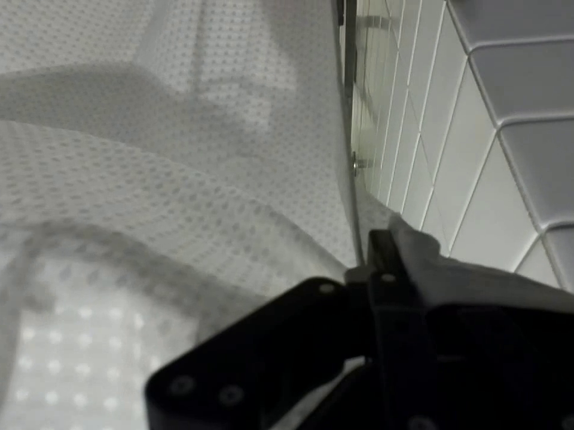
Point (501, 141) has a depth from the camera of 24.5 centimetres.
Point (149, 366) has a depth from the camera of 14.9 centimetres.
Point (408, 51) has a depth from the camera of 49.1 centimetres.
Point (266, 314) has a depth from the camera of 10.9 centimetres.
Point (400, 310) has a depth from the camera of 10.2 centimetres.
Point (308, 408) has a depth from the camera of 11.3 centimetres.
